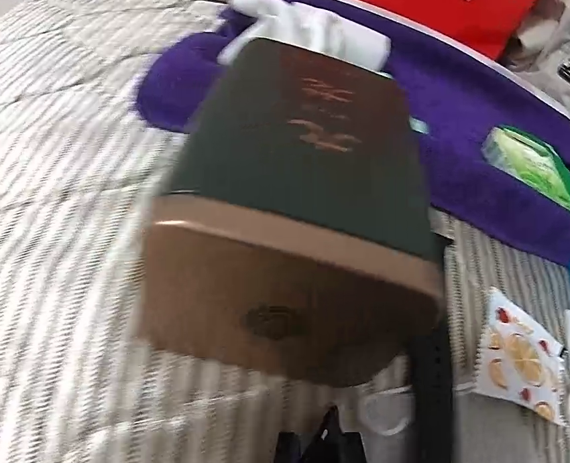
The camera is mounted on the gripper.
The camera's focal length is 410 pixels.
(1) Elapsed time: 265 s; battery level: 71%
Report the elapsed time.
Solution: 265 s
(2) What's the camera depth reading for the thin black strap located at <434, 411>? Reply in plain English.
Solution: Somewhere near 14.0 cm.
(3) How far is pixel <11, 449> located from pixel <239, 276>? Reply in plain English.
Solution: My estimate is 9.4 cm.
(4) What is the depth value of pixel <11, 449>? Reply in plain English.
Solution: Somewhere near 9.7 cm.
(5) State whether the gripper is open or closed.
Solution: The gripper looks closed, with its black tips close together.
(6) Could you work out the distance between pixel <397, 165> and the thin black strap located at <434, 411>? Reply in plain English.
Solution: Estimated: 9.3 cm.
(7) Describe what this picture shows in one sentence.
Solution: A blurry dark green and brown box is seen close up above a striped, quilted bed cover, with a purple cloth, a black strap and a small fruit-patterned packet nearby.
